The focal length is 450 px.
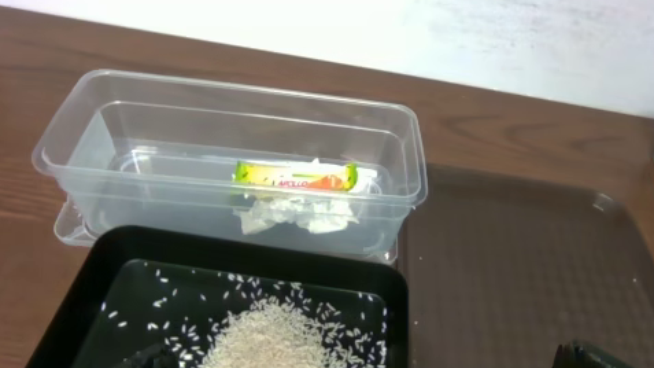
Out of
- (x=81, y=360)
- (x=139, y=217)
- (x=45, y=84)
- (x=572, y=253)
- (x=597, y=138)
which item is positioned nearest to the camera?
(x=81, y=360)

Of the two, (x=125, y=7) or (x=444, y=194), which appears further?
(x=125, y=7)

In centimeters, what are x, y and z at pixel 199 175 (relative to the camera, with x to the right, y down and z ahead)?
(-13.8, -0.9, 50.0)

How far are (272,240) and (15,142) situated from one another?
0.312 m

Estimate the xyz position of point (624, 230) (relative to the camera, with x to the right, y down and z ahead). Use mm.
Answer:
(369, 56, 518)

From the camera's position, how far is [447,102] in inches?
25.75

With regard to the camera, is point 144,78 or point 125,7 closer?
point 144,78

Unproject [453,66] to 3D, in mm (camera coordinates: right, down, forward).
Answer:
(191, -176, 668)

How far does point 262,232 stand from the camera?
1.396ft

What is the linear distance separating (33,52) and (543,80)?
71.5 centimetres

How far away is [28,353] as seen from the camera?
0.363m

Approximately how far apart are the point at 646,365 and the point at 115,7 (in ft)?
2.586

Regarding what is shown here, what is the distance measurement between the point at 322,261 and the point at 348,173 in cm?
10.1

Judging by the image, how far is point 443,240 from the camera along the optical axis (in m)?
0.478

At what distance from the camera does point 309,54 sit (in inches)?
26.93

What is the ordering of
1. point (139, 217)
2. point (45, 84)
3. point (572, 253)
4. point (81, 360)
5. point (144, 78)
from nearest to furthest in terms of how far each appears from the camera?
point (81, 360) < point (139, 217) < point (144, 78) < point (572, 253) < point (45, 84)

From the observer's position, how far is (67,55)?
623 millimetres

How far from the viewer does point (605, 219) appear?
0.528 metres

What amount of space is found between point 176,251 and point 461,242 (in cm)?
29.2

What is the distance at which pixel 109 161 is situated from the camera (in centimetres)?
48.3

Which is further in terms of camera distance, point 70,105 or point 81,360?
point 70,105

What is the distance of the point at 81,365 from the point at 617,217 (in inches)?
23.34

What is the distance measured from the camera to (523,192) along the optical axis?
54.2cm
